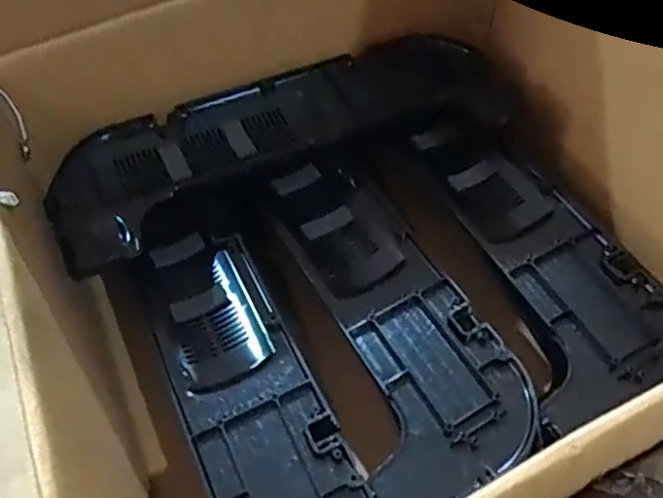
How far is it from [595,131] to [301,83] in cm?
31.9

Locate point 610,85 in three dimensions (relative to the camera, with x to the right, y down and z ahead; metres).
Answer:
(0.271, -0.159, 0.617)

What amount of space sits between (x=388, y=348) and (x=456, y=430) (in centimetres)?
9.4

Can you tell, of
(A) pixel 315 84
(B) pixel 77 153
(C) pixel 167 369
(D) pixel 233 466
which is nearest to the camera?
(D) pixel 233 466

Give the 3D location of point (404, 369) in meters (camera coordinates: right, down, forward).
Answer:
(0.065, 0.107, 0.564)

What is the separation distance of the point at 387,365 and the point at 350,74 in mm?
343

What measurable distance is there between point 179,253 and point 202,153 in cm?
10.4

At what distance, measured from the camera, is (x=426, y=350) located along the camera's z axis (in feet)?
1.88

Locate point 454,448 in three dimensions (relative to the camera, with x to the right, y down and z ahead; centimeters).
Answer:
(10.1, 16.4, 51.9)

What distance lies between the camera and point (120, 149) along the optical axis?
0.64m

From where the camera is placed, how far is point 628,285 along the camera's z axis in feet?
1.95

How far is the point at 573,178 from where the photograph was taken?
0.69 metres

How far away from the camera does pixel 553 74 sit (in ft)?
2.25

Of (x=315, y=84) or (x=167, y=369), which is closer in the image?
(x=167, y=369)

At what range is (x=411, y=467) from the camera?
1.688 ft

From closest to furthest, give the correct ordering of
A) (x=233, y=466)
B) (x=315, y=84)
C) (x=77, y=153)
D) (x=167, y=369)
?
1. (x=233, y=466)
2. (x=167, y=369)
3. (x=77, y=153)
4. (x=315, y=84)

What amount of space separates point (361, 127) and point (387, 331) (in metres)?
0.24

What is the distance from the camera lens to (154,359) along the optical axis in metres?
0.60

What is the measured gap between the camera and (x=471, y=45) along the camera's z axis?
2.454ft

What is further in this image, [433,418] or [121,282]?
[121,282]

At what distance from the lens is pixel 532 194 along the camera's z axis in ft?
2.19

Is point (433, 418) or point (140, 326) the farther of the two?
point (140, 326)

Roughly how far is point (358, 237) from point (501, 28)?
0.32 m
